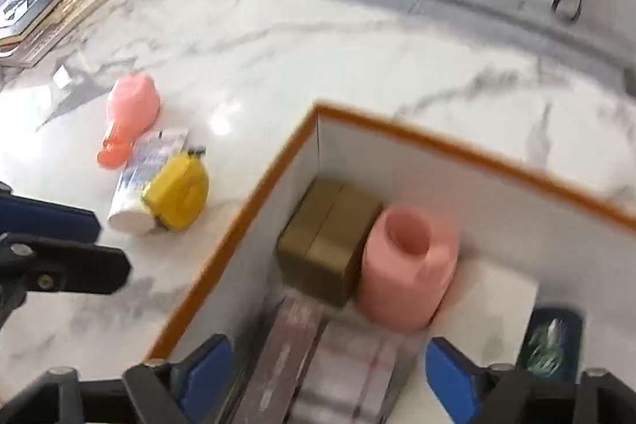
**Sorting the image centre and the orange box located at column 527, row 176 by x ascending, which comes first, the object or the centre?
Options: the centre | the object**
the centre

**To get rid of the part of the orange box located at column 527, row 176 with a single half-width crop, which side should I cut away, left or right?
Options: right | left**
right

